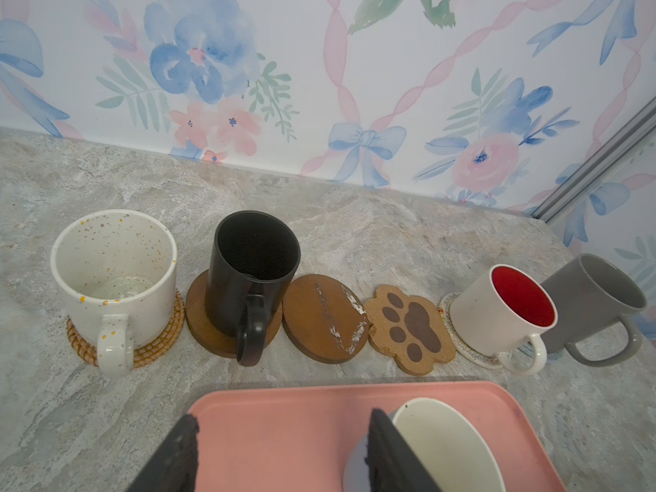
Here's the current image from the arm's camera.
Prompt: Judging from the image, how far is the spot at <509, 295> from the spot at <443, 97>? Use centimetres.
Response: 31.5 centimetres

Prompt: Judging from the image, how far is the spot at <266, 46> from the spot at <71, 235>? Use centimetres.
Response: 34.9 centimetres

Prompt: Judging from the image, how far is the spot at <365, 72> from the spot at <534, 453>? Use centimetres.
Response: 50.2 centimetres

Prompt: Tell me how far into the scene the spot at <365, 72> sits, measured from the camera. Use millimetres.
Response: 494 millimetres

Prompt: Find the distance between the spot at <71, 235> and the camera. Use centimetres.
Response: 21.8 centimetres

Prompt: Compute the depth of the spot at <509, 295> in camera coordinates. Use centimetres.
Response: 46.1 centimetres

